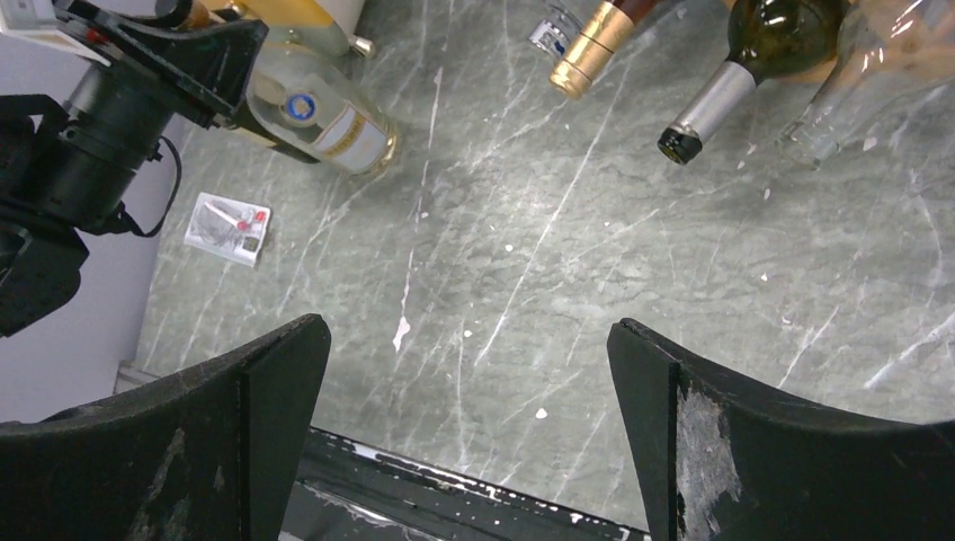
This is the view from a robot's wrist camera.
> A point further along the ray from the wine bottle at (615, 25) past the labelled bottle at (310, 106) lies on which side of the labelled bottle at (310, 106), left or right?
left
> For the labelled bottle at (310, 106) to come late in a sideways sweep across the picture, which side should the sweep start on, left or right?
right
